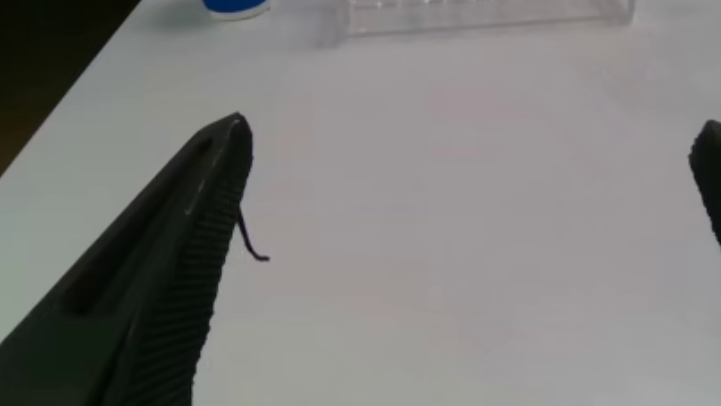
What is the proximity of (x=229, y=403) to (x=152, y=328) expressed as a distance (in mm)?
192

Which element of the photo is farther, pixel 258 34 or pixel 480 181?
pixel 258 34

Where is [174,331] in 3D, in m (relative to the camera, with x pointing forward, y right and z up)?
(0.082, -0.025, -0.017)

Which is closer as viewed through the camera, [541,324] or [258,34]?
[541,324]

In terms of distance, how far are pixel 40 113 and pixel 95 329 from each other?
84.36 inches

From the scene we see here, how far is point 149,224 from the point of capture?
3.54 inches

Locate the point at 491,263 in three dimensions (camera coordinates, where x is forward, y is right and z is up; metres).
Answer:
(0.284, 0.065, -0.030)

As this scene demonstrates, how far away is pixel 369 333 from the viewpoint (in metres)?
0.268

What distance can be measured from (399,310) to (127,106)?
26.9 cm

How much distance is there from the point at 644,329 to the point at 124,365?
0.773ft

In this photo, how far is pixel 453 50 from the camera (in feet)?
1.401

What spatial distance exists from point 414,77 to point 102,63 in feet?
0.836

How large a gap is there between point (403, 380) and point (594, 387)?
3.10 inches

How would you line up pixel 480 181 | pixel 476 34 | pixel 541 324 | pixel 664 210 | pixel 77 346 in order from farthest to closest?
pixel 476 34 > pixel 480 181 > pixel 664 210 > pixel 541 324 > pixel 77 346

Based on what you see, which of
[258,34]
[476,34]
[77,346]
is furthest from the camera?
[258,34]

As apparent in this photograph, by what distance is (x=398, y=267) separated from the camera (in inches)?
11.44

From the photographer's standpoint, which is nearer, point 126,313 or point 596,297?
point 126,313

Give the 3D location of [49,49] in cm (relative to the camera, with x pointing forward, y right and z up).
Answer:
(226.0, -117.1, 58.6)

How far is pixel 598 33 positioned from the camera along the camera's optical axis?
0.422 m

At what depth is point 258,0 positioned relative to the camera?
1.648 feet

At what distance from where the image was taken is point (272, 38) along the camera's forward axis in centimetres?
47.5

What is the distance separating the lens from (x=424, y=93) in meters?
0.393

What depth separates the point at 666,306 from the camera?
0.253 m
